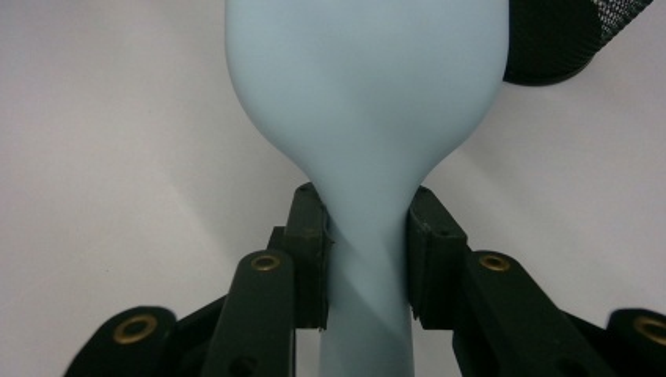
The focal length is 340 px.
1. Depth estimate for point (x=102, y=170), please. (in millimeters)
Close to 167 mm.
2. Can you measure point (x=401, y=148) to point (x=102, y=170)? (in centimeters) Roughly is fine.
That's roughly 16 cm.
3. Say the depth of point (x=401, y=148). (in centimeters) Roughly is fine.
That's 7 cm.
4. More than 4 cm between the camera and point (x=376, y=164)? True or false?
true
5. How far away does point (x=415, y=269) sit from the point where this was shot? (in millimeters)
About 79 mm.
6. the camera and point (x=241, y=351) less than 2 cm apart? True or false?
false
